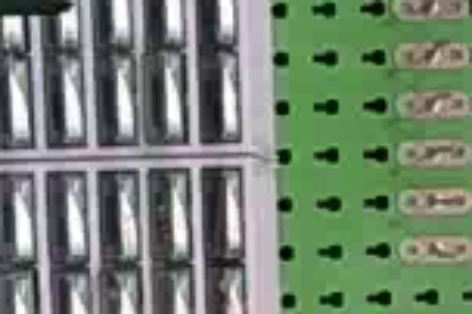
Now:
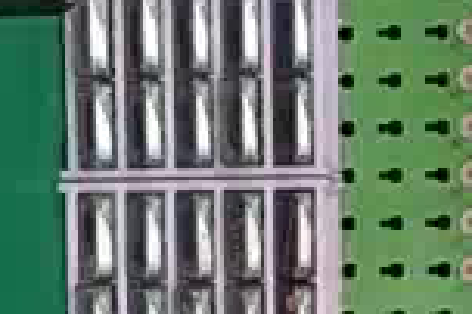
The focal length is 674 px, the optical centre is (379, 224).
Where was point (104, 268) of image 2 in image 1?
[24, 253]
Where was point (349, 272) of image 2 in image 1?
[286, 254]
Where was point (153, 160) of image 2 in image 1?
[73, 139]
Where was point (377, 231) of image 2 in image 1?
[314, 212]
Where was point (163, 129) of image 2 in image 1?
[82, 106]
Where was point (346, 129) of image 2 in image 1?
[281, 108]
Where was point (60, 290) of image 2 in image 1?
out of view
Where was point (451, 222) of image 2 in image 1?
[390, 202]
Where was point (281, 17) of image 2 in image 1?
out of view
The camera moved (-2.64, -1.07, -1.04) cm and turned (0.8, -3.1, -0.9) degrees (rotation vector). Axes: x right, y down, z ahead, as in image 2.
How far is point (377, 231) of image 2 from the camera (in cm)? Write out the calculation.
In image 1: (314, 212)
Lens distortion: small
With the camera's turn undone = (314, 212) rotated by (-0.8, 3.1, 0.9) degrees = (351, 221)
Shift in x = 351 - 377 = -26 px
Pixels from centre = 351 - 379 = -28 px
Depth = (focal length * move right - pixels from centre * move ahead) / shift = (674 * (-2.64) - (-28) * (-1.04)) / (-26) = (-1779.36 - 29.12) / (-26) = -1808.48 / (-26) = 69.6 cm
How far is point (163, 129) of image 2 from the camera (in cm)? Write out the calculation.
In image 1: (82, 106)
Lens distortion: small
With the camera's turn undone = (82, 106) rotated by (-0.8, 3.1, 0.9) degrees = (127, 114)
Shift in x = 127 - 163 = -36 px
Pixels from centre = 127 - 379 = -252 px
Depth = (focal length * move right - pixels from centre * move ahead) / shift = (674 * (-2.64) - (-252) * (-1.04)) / (-36) = (-1779.36 - 262.08) / (-36) = -2041.44 / (-36) = 56.7 cm
